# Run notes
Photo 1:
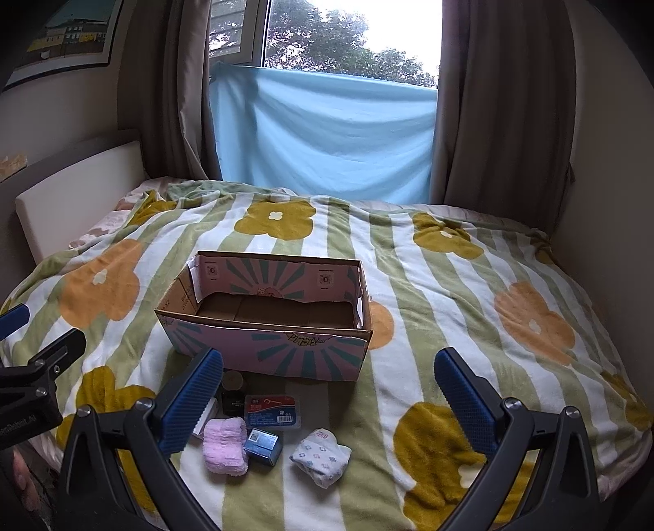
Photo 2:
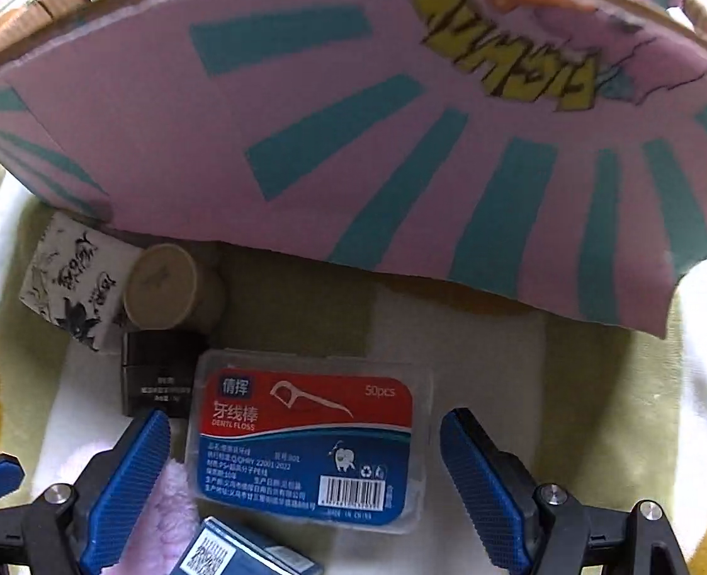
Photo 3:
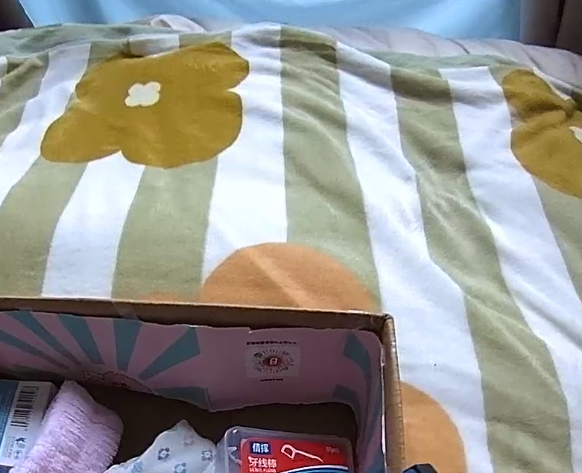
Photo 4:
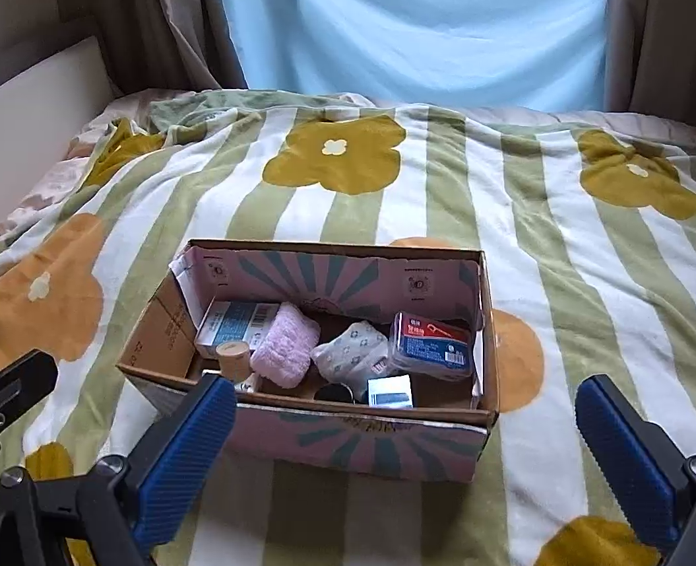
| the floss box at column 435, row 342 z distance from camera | 35.8 cm |
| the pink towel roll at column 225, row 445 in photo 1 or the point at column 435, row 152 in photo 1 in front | the pink towel roll at column 225, row 445 in photo 1 |
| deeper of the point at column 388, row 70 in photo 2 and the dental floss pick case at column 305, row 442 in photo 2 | the dental floss pick case at column 305, row 442 in photo 2 |
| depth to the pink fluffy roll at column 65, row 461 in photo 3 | 21.1 cm |
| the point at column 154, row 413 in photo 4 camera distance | 38.2 cm |
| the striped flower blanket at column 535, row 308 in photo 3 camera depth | 34.3 cm |
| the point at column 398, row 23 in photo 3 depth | 87.8 cm |
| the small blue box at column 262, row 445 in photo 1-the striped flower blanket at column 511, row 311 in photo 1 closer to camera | the small blue box |
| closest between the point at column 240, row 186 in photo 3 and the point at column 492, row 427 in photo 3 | the point at column 492, row 427 in photo 3 |
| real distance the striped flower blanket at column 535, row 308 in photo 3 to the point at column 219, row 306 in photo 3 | 27.1 cm |
